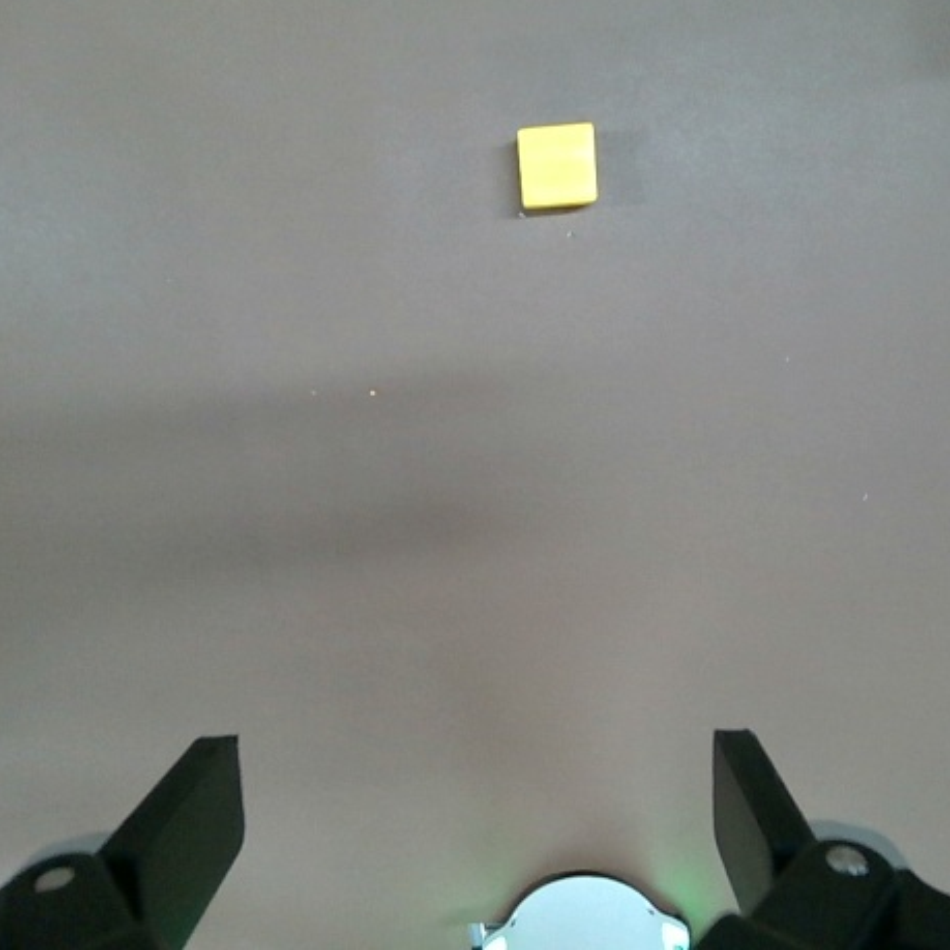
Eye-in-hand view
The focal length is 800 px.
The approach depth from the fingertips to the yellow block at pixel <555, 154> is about 39.1 cm.
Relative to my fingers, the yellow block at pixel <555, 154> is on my right.
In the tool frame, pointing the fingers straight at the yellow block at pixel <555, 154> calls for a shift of 3.1 cm right and 21.5 cm up.
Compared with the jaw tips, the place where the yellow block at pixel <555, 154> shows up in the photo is higher.
